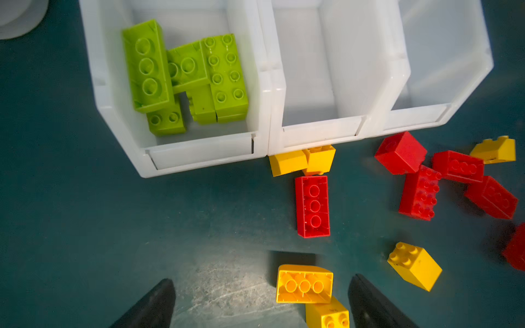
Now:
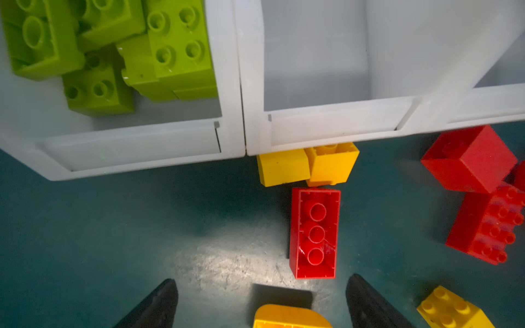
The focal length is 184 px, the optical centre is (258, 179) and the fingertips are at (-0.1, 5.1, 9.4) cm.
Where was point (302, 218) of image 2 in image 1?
[304, 195]
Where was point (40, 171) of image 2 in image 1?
[139, 170]
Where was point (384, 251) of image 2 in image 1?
[360, 220]
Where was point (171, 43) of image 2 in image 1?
[224, 90]
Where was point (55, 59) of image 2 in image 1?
[166, 101]
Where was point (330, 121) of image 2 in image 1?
[317, 131]
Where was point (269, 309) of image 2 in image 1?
[287, 266]
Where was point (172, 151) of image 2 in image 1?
[223, 153]
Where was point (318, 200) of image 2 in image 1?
[313, 183]
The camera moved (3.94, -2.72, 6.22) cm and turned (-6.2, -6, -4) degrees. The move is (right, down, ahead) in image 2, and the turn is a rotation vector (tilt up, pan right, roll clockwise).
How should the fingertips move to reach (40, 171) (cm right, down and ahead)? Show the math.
Same point in image 1: (139, 170)
Lens distortion: small
Corrected for the turn = (139, 170) rotated by (6.2, 6, 4) degrees = (165, 144)
Parallax in x = 165 - 40 = 125 px
Pixels from centre = 165 - 258 = -93 px
Depth = (focal length * move right - pixels from centre * move ahead) / parallax = (184 * 3.94 - (-93) * 6.22) / 125 = (724.96 - (-578.46)) / 125 = 1303.42 / 125 = 10.4 cm
Right of the camera = (x - centre x) * depth / focal length = (40 - 258) * 10.4 / 184 = -12.3 cm
Down from the camera = (y - centre y) * depth / focal length = (171 - 179) * 10.4 / 184 = -0.5 cm
From the fingertips = (right, down, depth) - fingertips = (-12.3, -0.5, 10.4) - (-0.1, 5.1, 9.4) = (-12.2, -5.6, 1.0) cm
If I closed now, would that point be between the fingertips? no
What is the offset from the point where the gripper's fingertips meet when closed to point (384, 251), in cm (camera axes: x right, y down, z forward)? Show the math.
Same point in image 1: (360, 220)
Lens distortion: small
Corrected for the turn = (360, 220) rotated by (6.2, 6, 4) degrees = (382, 209)
Parallax in y = 209 - 251 = -42 px
Pixels from centre = 209 - 179 = 30 px
Depth = (focal length * move down - pixels from centre * move ahead) / parallax = (184 * (-2.72) - 30 * 6.22) / (-42) = (-500.48 - 186.6) / (-42) = -687.08 / (-42) = 16.4 cm
Right of the camera: about 11.3 cm
Down from the camera: about 6.0 cm
From the fingertips = (right, down, depth) - fingertips = (11.3, 6.0, 16.4) - (-0.1, 5.1, 9.4) = (11.4, 0.9, 7.0) cm
If I closed now, would that point be between the fingertips? no
